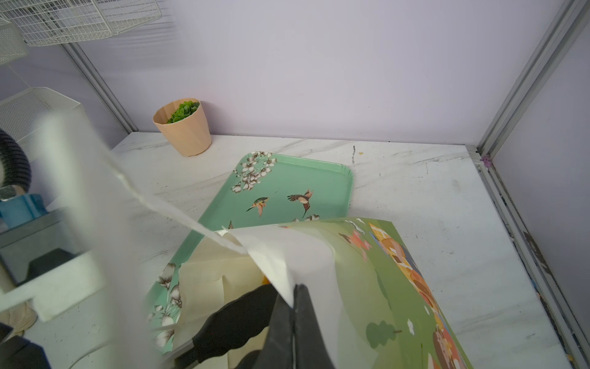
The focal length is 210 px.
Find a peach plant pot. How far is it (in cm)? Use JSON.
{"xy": [187, 133], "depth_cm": 57.7}
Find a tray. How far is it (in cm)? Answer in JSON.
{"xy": [279, 178], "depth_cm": 52.9}
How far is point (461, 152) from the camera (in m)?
0.52
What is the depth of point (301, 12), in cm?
44.9
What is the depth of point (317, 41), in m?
0.48
